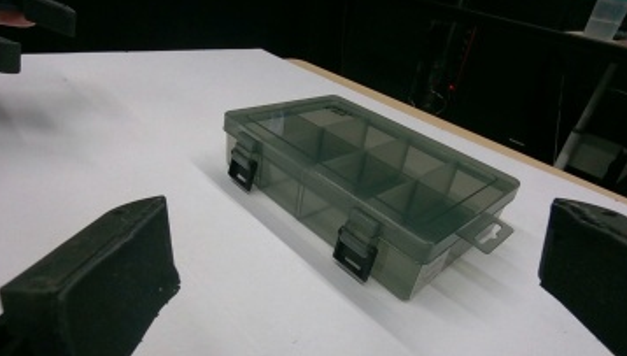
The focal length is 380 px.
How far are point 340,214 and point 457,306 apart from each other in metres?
0.09

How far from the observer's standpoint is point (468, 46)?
1828 mm

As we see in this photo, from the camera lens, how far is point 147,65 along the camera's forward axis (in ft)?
1.75

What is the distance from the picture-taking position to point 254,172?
0.949 ft

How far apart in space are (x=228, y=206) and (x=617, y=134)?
63.79 inches

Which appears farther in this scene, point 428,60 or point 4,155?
point 428,60

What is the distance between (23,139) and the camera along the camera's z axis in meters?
0.32

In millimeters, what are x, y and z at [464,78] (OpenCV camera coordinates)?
(764, -502, 1904)

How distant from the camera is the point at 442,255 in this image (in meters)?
0.22

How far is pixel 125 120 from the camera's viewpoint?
379mm

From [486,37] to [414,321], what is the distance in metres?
1.88

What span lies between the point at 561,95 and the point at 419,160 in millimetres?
1629

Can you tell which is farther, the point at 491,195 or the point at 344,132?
the point at 344,132

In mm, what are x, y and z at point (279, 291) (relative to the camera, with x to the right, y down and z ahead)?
(-19, 65, 215)

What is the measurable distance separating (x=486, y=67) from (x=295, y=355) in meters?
1.94

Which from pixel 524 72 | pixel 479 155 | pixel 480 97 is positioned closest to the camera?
pixel 479 155

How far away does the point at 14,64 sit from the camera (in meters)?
0.27

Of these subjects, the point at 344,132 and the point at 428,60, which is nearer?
the point at 344,132

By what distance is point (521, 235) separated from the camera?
0.30m

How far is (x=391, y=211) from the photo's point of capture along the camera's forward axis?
21.7cm

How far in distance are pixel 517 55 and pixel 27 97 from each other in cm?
185.7

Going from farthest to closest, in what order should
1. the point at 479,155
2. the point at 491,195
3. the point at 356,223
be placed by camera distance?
the point at 479,155 > the point at 491,195 > the point at 356,223

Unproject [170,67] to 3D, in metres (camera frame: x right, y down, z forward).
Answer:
(-0.198, -0.153, 0.538)
